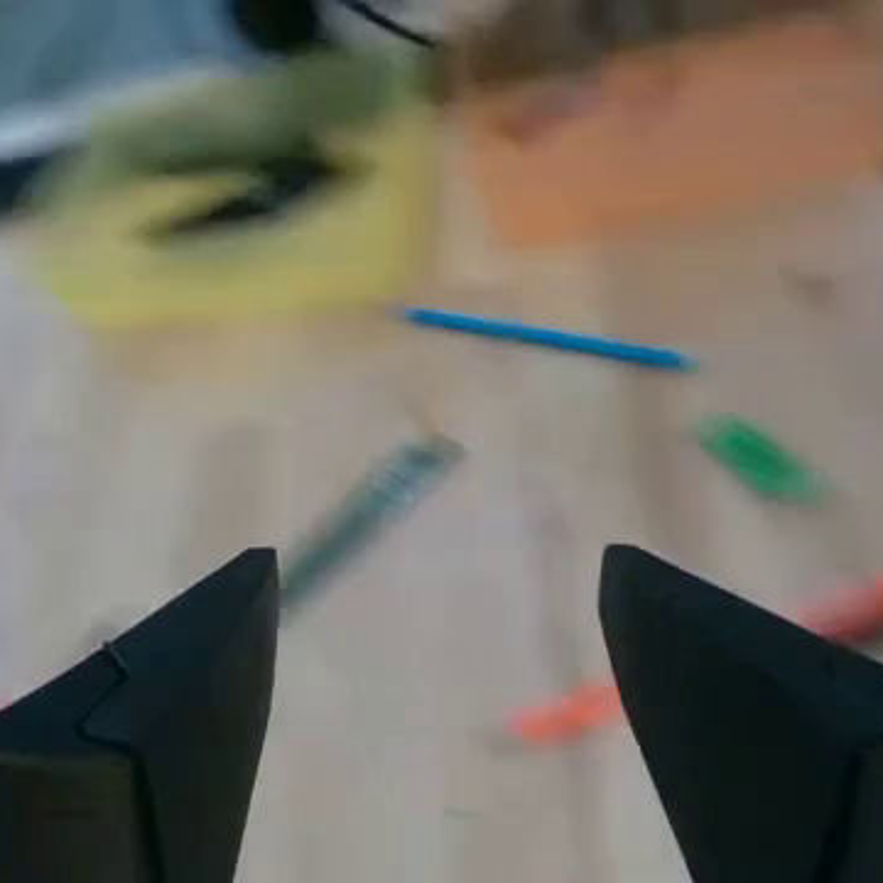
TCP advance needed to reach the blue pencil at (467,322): 342 mm
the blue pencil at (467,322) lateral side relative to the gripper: right
